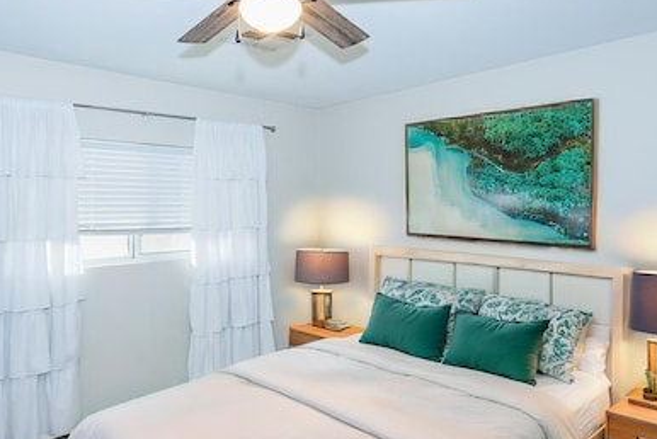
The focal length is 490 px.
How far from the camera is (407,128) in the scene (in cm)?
386

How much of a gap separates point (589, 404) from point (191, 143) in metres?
3.11

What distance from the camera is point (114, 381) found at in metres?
3.49

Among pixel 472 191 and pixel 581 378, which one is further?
pixel 472 191

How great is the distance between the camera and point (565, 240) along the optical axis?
303 centimetres

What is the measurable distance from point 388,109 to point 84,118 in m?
2.32

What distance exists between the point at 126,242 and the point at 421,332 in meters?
2.19

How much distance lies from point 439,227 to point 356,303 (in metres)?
1.08

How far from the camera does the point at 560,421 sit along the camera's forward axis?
7.52 ft

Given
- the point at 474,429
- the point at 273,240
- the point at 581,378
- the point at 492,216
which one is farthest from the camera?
the point at 273,240

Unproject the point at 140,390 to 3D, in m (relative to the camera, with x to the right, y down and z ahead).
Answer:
(-1.38, 1.24, 3.62)

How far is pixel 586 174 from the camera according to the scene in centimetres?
293

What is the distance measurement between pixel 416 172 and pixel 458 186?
15.5 inches

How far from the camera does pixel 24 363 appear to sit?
3.01m

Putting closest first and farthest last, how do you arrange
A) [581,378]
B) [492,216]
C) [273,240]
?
[581,378]
[492,216]
[273,240]

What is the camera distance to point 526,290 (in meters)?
3.17

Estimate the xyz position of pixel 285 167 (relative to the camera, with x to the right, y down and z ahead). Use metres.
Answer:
(-0.40, -0.48, 4.40)

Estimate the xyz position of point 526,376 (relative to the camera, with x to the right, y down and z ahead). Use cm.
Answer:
(103, 81, 260)

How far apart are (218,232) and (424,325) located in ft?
5.81

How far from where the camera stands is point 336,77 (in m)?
3.49

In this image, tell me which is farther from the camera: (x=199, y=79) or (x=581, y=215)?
(x=199, y=79)

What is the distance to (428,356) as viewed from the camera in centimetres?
300
